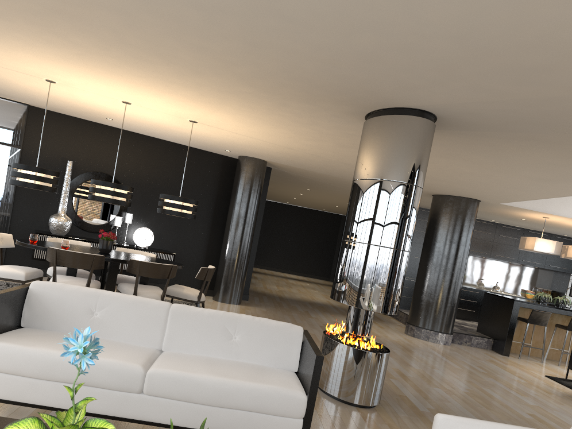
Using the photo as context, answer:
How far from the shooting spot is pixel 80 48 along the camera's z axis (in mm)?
4739

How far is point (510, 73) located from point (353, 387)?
112 inches

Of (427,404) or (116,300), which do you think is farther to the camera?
(427,404)

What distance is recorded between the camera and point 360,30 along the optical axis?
3233mm

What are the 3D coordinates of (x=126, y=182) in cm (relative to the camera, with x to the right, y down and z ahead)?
(-282, -55, 906)

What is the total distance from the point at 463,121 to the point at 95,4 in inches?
125

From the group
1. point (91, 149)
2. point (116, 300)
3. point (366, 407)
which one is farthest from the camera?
point (91, 149)

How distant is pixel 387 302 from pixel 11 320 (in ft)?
9.82

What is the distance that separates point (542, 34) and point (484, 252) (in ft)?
34.2

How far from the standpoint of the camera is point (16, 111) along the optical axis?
325 inches

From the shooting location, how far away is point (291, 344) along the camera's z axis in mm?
3523

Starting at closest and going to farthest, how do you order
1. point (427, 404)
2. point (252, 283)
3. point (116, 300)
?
point (116, 300) → point (427, 404) → point (252, 283)

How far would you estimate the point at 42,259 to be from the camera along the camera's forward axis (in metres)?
7.94

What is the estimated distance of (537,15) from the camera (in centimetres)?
267

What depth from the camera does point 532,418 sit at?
17.1ft

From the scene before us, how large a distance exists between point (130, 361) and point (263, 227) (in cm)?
1735

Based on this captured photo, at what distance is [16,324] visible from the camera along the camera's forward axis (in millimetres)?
3331

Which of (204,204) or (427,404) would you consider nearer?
(427,404)

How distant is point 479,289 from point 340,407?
31.6ft

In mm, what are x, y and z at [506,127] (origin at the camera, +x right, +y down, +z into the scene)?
(1970, -773, 4629)

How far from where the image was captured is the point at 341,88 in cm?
444

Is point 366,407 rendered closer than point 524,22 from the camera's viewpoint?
No

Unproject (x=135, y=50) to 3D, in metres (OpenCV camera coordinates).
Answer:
(-1.28, -1.39, 4.48)
